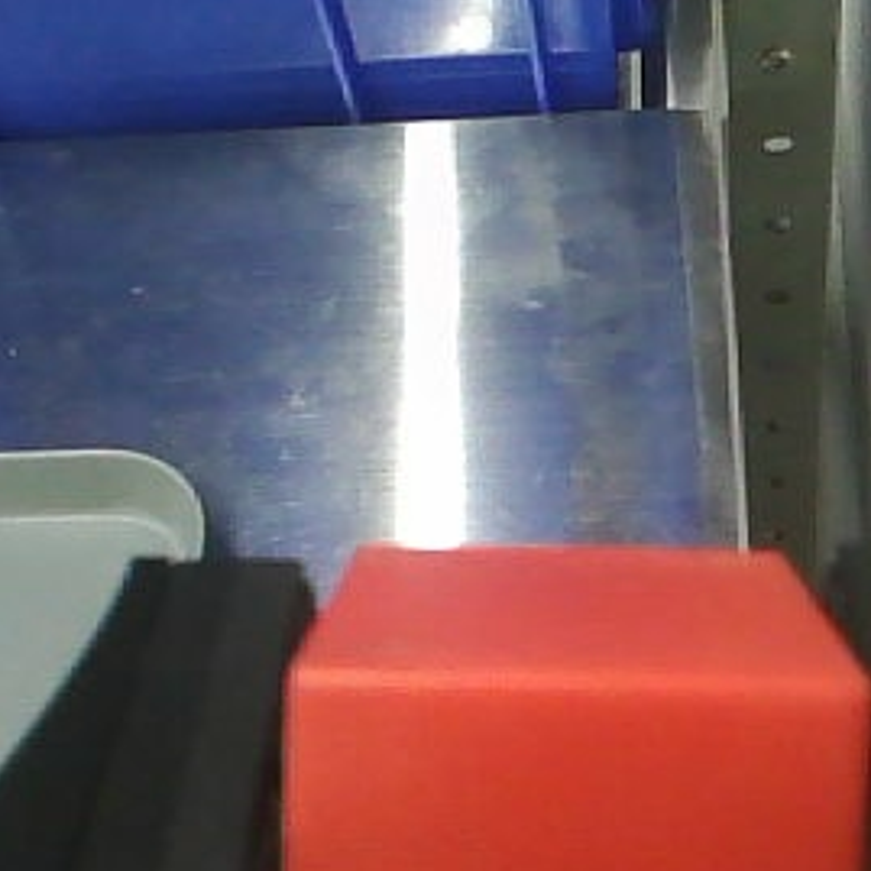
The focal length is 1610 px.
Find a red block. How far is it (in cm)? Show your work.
Pixel: (574, 791)
Edges: (286, 803), (866, 803)
Apparent size = 866 - 286 = 580 px
True size ≈ 3.3 cm
Depth = focal length * true size / apparent size = 1610 * 3.3 / 580 = 9.2 cm
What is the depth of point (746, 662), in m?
0.093
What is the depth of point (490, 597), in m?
0.104
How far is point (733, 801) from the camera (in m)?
0.090
